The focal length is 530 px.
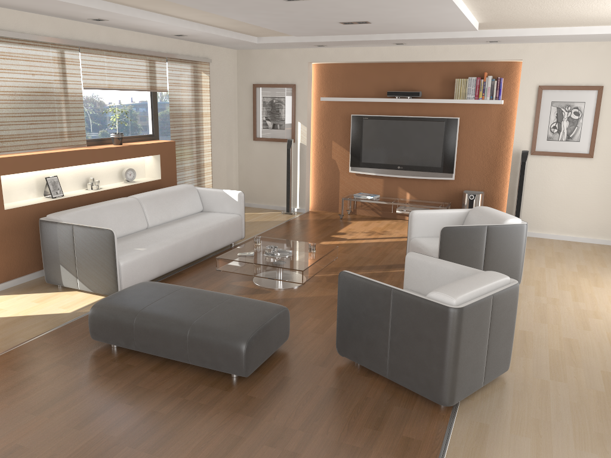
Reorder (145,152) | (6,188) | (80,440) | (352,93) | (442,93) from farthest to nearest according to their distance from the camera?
(352,93), (442,93), (145,152), (6,188), (80,440)

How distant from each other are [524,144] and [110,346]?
5.71m

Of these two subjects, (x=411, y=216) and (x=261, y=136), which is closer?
(x=411, y=216)

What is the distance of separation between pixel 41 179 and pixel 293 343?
11.0 feet

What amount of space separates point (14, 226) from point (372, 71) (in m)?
5.25

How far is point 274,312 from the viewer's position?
3640 mm

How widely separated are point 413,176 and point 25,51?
17.1 feet

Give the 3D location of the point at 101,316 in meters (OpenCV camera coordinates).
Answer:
(-1.42, 0.61, 3.68)

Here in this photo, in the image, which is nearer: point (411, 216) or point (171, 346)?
point (171, 346)

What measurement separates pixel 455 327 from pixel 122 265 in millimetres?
2973

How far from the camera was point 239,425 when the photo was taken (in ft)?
9.61

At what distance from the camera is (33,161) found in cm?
507

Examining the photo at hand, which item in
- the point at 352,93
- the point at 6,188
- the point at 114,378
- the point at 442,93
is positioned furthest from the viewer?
the point at 352,93

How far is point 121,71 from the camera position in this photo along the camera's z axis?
6.10 m

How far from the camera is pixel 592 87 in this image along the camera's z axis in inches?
258

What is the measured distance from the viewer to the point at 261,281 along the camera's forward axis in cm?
523

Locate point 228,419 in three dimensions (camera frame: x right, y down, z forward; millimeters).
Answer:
(-435, 1074, 2980)

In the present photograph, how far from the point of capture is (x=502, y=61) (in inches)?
281

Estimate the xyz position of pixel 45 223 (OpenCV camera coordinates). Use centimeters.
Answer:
(-235, -5, 478)

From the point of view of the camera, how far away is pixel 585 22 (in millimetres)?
5533

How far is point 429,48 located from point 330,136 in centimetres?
198

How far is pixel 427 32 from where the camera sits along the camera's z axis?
232 inches

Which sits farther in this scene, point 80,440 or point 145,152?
point 145,152
